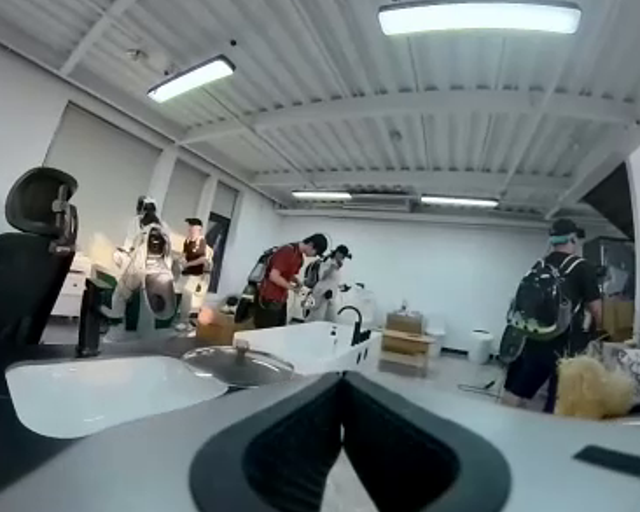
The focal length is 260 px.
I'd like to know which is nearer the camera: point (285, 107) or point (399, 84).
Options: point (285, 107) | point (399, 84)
point (399, 84)
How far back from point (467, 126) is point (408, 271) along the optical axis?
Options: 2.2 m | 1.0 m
2.2 m
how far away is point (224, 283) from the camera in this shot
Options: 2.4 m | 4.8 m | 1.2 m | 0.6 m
4.8 m
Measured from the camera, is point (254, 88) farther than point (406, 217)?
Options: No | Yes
No
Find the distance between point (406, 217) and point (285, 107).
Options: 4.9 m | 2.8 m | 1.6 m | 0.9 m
2.8 m
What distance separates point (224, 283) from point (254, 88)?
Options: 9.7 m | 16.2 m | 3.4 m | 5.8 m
3.4 m
